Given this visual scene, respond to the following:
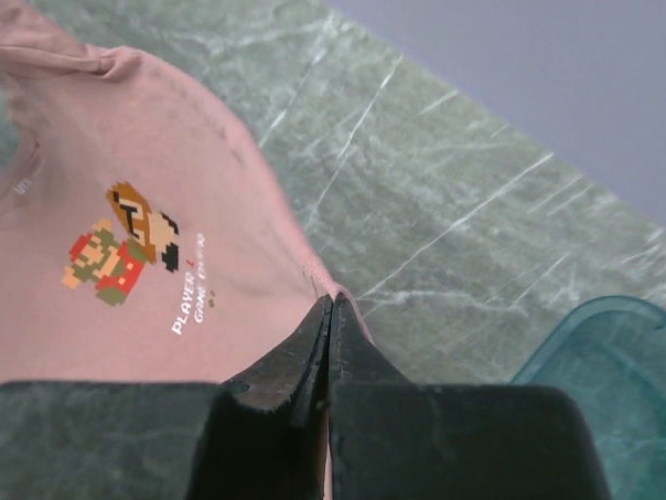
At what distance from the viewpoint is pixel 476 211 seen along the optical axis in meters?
0.539

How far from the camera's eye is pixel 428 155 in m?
0.561

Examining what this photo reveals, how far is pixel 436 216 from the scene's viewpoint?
21.26 inches

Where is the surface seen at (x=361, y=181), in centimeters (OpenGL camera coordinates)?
(3.6, 8.7, -55.7)

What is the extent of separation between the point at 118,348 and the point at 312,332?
1.568 ft

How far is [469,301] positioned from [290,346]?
17.70 inches

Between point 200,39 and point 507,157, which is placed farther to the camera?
point 200,39

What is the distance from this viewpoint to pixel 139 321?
20.10 inches

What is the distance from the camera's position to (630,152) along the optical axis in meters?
0.531

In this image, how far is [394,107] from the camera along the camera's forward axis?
58.0 cm

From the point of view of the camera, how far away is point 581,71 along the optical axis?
1.802 feet

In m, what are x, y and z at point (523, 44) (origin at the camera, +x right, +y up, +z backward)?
(0.251, 0.270, -0.559)

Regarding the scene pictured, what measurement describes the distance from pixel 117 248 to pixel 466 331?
0.430m

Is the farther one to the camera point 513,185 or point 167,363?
point 513,185

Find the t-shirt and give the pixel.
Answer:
(110, 145)

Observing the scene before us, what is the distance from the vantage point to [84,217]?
0.545 m

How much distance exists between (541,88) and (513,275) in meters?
0.249
